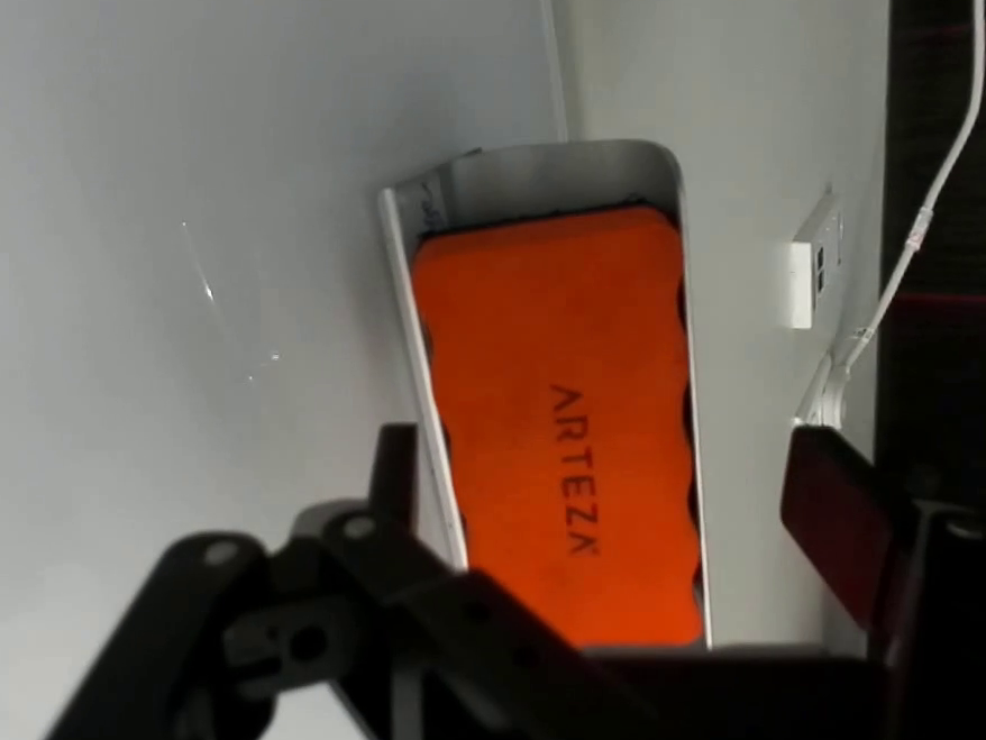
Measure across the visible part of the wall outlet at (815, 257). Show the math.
True size ≈ 8.8 cm
Opposite edges: (815, 208), (815, 320)
Apparent size = 320 − 208 = 112 px
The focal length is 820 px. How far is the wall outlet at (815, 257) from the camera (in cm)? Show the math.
Depth = focal length × true size ÷ apparent size = 820 × 8.8 ÷ 112 = 64.4 cm
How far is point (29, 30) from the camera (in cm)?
12.6
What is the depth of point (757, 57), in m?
0.488
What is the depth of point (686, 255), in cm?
17.3
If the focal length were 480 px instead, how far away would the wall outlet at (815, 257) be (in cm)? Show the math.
Depth = focal length × true size ÷ apparent size = 480 × 8.8 ÷ 112 = 37.7 cm
